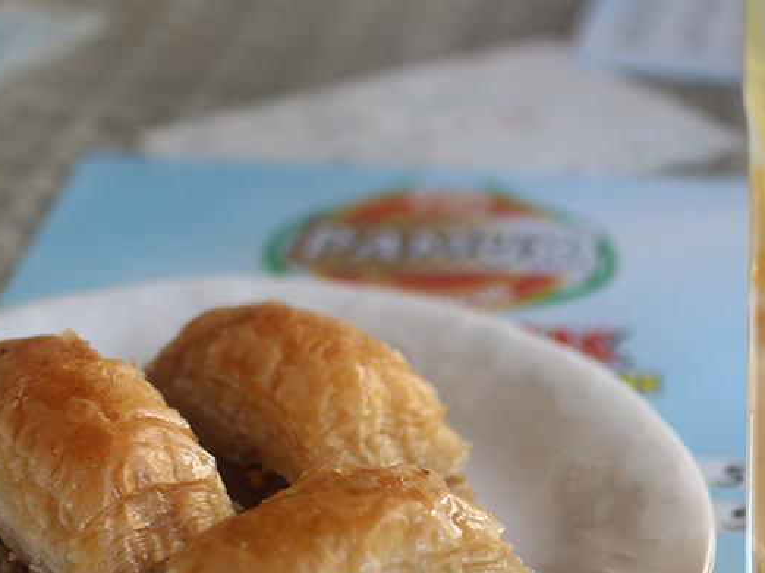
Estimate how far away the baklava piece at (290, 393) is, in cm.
25.6
